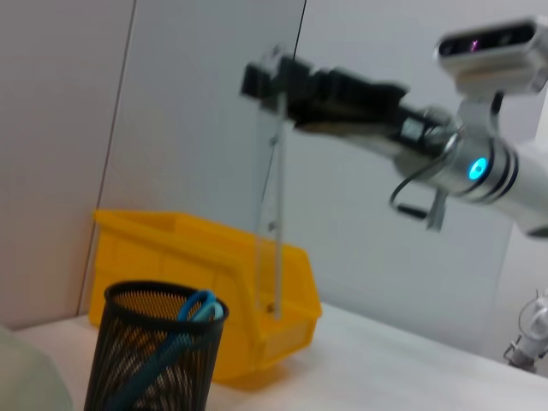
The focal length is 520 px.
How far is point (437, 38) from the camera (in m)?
0.808
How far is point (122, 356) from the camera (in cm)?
32.0
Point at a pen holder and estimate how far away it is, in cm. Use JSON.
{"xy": [157, 346], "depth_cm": 31.5}
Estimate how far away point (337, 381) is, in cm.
55.0
